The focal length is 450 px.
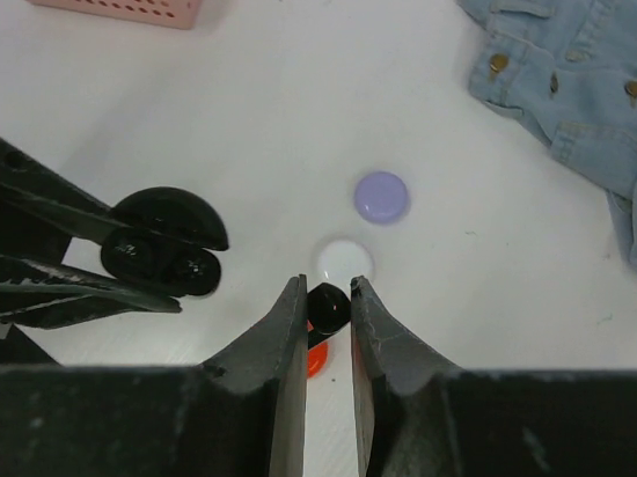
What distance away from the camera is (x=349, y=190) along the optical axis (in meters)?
0.425

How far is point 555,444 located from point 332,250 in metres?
0.362

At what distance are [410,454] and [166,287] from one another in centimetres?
15.2

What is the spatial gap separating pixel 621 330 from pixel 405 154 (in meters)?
0.245

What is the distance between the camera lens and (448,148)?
433mm

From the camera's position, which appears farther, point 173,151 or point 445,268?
point 173,151

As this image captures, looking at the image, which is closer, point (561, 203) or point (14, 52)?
point (561, 203)

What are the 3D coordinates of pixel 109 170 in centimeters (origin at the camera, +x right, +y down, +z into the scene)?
(-20.2, -6.6, 44.2)

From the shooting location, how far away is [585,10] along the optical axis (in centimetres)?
43.6

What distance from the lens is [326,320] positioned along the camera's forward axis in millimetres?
148

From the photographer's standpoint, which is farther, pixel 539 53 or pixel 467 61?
pixel 467 61

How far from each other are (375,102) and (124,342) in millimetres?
324

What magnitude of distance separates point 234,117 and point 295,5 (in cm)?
15.2

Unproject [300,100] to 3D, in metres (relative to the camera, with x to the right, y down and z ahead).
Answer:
(-0.018, -0.140, 0.456)

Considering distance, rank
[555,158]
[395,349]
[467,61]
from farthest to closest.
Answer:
[467,61]
[555,158]
[395,349]

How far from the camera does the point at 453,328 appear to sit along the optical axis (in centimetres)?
38.4

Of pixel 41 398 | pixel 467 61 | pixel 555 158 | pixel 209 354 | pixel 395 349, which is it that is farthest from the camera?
pixel 467 61

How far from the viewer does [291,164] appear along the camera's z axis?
43.5 cm

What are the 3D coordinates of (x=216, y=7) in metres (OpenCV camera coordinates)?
(-0.112, -0.253, 0.494)

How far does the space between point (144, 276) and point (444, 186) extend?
0.311 metres

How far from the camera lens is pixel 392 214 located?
40.0 centimetres

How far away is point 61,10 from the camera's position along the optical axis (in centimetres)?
50.1

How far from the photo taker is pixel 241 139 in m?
0.445
